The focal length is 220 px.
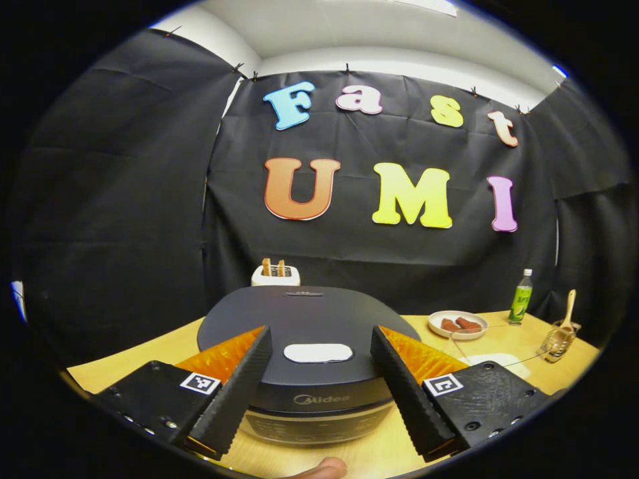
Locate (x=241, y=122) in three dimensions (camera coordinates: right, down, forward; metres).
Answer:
(-0.379, -0.638, 0.830)

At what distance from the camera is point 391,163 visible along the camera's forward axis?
0.760 m

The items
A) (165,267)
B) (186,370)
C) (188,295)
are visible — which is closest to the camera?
(186,370)

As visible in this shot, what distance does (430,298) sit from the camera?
2.349 ft

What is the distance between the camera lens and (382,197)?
76.1cm

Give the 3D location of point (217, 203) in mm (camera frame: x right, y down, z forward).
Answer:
(-434, -173, 818)

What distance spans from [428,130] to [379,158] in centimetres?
30.3

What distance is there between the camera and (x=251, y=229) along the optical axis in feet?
2.623

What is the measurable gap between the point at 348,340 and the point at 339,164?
2.504 feet

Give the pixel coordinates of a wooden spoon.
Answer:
(570, 303)

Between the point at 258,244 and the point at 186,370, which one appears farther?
the point at 258,244

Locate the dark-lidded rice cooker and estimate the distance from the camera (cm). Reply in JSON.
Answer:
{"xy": [308, 332], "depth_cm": 16.5}

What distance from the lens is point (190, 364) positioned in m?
0.078

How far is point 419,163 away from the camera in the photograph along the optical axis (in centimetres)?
74.9

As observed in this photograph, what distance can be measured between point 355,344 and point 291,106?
106.2 cm

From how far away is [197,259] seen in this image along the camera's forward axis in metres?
0.785

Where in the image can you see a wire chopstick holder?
(558, 340)

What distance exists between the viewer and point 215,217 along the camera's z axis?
83.0 centimetres

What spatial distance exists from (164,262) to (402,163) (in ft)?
3.371

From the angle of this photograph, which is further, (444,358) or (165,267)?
(165,267)
